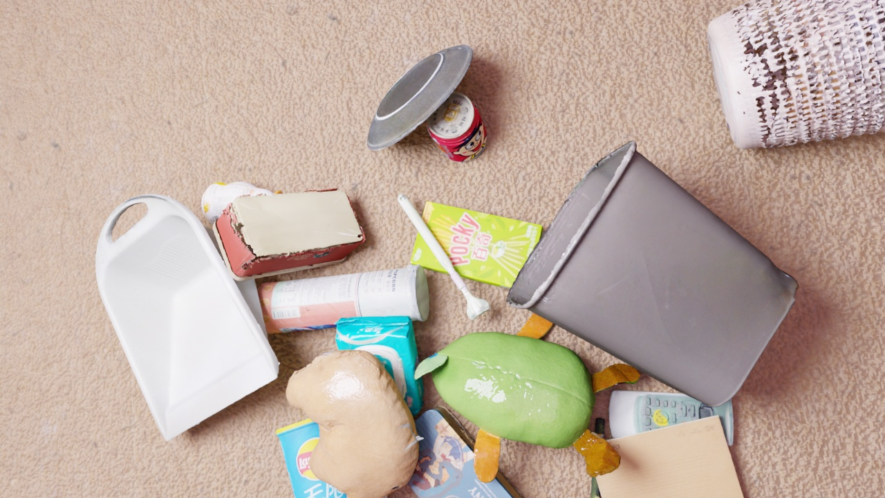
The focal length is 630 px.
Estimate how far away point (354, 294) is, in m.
0.777
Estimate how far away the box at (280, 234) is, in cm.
78.3
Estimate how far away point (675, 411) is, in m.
0.723
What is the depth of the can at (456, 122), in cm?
80.3
